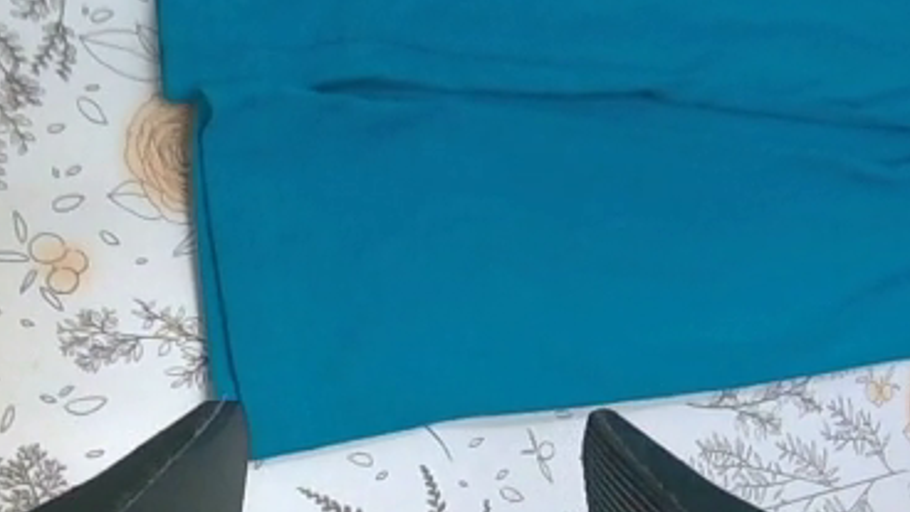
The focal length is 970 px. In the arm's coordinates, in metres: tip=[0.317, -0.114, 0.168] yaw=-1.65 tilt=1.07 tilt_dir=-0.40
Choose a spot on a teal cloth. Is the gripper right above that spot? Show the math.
Teal cloth: at (592, 110)
Where the gripper would land: (151, 420)
Offset right in the picture ≈ 0.157 m
Offset up in the picture ≈ 0.115 m
Picture right, in the arm's axes = (cos(yaw), sin(yaw)) = (cos(-1.65), sin(-1.65)) = (-0.079, -0.997)
Picture up, in the arm's axes = (-sin(yaw), cos(yaw)) = (0.997, -0.079)
Move = offset right × picture right + offset up × picture up = 0.157 × (-0.079, -0.997) + 0.115 × (0.997, -0.079) = (0.102, -0.166) m
Goal = tip + move = (0.317, -0.114) + (0.102, -0.166) = (0.419, -0.280) m
Distance to move = √(0.102² + (-0.166)²) = 0.195 m
Lined up (within 0.02 m)? 0.195 ≥ 0.02, so no
